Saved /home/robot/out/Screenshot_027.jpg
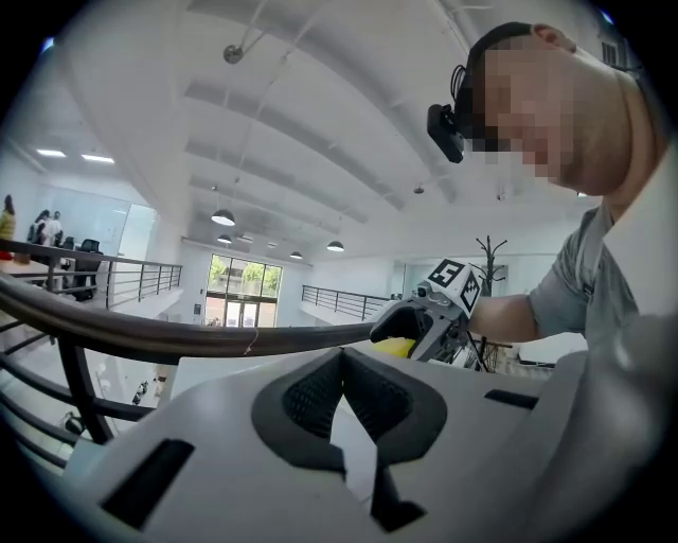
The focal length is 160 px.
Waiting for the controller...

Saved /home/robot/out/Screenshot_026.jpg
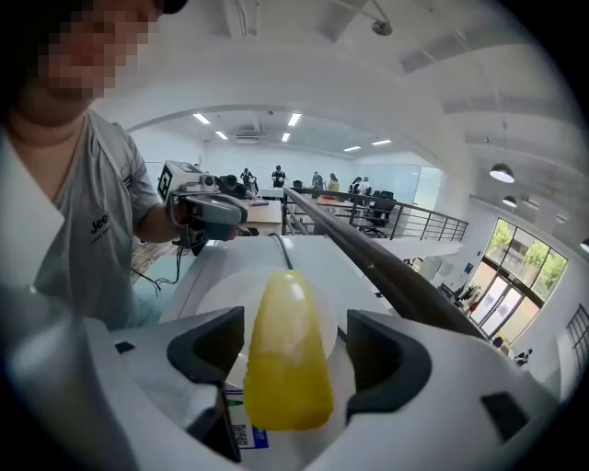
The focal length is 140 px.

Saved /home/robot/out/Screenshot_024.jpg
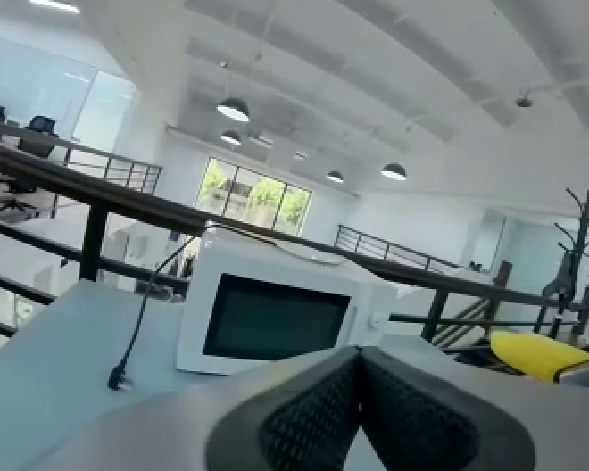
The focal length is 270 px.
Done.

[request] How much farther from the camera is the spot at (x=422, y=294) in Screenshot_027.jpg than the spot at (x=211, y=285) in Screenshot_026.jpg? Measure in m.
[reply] 0.06 m
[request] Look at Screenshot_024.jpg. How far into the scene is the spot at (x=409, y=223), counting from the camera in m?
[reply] 5.52 m
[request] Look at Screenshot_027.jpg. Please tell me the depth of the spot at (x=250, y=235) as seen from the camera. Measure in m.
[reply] 5.46 m
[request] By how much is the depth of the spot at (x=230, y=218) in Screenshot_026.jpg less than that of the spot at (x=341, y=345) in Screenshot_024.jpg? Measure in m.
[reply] 0.39 m
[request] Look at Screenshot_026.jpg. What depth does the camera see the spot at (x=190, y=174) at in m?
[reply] 0.20 m
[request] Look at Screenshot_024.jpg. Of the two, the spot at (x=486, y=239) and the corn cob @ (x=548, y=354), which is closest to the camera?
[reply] the corn cob @ (x=548, y=354)
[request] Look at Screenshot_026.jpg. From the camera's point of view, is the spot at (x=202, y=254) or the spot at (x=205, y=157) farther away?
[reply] the spot at (x=205, y=157)
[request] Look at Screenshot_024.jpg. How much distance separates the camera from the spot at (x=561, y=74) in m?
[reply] 1.82 m
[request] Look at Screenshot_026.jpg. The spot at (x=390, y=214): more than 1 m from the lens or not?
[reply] yes
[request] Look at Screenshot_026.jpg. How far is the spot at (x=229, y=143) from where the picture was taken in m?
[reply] 5.35 m
